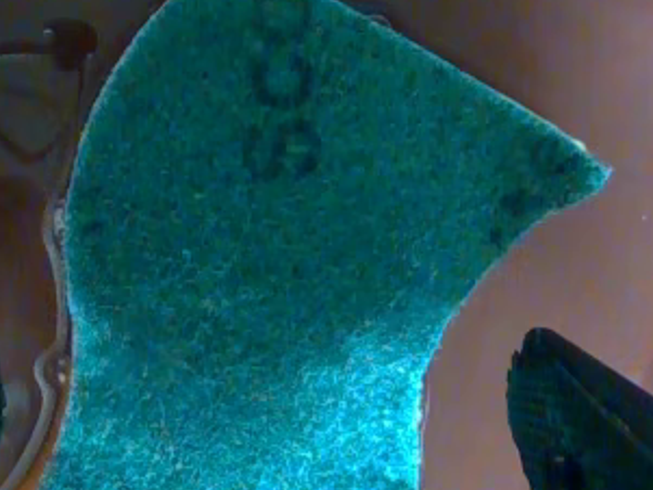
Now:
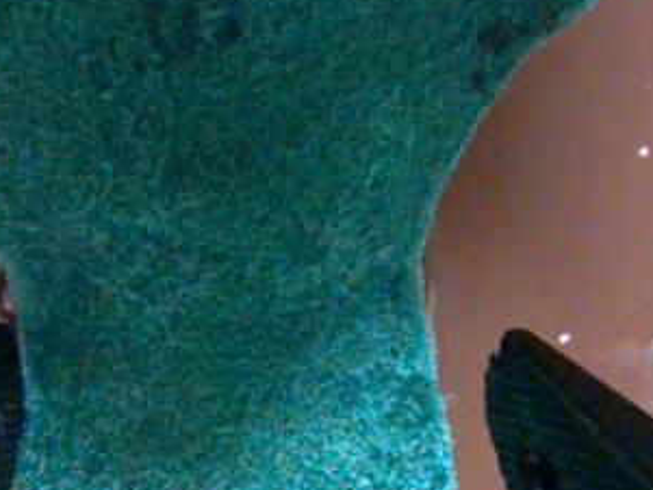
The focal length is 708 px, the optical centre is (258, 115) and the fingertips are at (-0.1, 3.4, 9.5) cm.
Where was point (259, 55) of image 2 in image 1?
[327, 187]
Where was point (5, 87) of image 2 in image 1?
[117, 174]
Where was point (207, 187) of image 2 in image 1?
[264, 286]
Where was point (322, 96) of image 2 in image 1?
[370, 228]
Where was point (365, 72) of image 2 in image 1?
[407, 215]
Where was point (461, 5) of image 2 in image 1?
[491, 173]
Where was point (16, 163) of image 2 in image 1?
[111, 236]
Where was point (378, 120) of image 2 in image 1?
[410, 254]
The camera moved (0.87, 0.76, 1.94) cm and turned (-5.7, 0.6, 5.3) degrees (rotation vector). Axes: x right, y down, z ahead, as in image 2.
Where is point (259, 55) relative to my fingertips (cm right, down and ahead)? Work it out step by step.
In image 1: (327, 187)
Lens distortion: small
With the camera's turn undone = (327, 187) rotated by (5.7, -0.6, -5.3) degrees = (322, 110)
Disparity in x = 322 - 259 = 63 px
Pixels from centre = 322 - 258 = 64 px
Depth = (focal length * move right - pixels from centre * move ahead) / disparity = (708 * 0.87 - 64 * 1.94) / 63 = (615.96 - 124.16) / 63 = 491.8 / 63 = 7.8 cm
Right of the camera = (x - centre x) * depth / focal length = (259 - 258) * 7.8 / 708 = 0.0 cm
Down from the camera = (y - centre y) * depth / focal length = (55 - 115) * 7.8 / 708 = -0.7 cm
From the fingertips = (right, down, depth) - fingertips = (0.0, -0.7, 7.8) - (-0.1, 3.4, 9.5) = (0.1, -4.1, -1.7) cm
Would closing now pinch that exact spot? no
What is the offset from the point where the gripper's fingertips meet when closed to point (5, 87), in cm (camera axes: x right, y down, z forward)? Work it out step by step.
In image 1: (117, 174)
Lens distortion: small
With the camera's turn undone = (117, 174) rotated by (5.7, -0.6, -5.3) degrees = (113, 117)
Disparity in x = 113 - 5 = 108 px
Pixels from centre = 113 - 258 = -145 px
Depth = (focal length * move right - pixels from centre * move ahead) / disparity = (708 * 0.87 - (-145) * 1.94) / 108 = (615.96 - (-281.3)) / 108 = 897.26 / 108 = 8.3 cm
Right of the camera = (x - centre x) * depth / focal length = (5 - 258) * 8.3 / 708 = -3.0 cm
Down from the camera = (y - centre y) * depth / focal length = (87 - 115) * 8.3 / 708 = -0.3 cm
From the fingertips = (right, down, depth) - fingertips = (-3.0, -0.3, 8.3) - (-0.1, 3.4, 9.5) = (-2.9, -3.7, -1.2) cm
Would closing now pinch that exact spot? no
